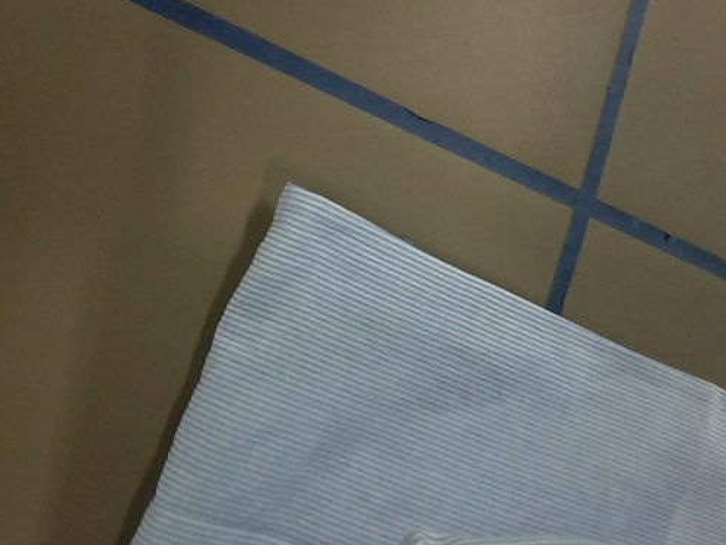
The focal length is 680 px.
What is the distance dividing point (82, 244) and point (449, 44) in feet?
0.60

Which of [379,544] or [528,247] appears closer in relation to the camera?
[379,544]

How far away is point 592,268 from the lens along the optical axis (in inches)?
13.17

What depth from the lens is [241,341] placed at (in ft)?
0.91

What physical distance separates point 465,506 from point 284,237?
0.467 ft

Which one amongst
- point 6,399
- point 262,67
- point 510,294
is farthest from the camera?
point 510,294

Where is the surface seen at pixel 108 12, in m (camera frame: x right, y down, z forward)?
(-0.101, -0.103, 0.268)

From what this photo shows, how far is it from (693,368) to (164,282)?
0.27 meters

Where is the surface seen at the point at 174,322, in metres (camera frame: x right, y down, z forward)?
(-0.076, 0.020, 0.273)

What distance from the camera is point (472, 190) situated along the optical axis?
31.6cm

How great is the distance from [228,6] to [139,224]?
0.10m

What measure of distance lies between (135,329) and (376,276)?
0.328 ft

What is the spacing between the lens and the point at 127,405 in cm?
26.7

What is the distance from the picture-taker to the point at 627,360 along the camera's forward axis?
12.91 inches

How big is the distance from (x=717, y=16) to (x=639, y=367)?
7.60 inches

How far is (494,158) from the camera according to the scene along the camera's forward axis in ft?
1.05

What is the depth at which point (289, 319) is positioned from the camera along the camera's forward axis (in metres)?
0.28

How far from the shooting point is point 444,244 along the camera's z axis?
1.021 feet

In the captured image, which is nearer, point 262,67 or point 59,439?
point 59,439

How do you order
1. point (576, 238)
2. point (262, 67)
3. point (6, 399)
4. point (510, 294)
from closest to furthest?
point (6, 399) → point (262, 67) → point (510, 294) → point (576, 238)

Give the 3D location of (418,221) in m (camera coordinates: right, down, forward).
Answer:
(0.025, -0.023, 0.308)

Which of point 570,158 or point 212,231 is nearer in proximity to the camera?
point 212,231

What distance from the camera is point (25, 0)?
0.26 m
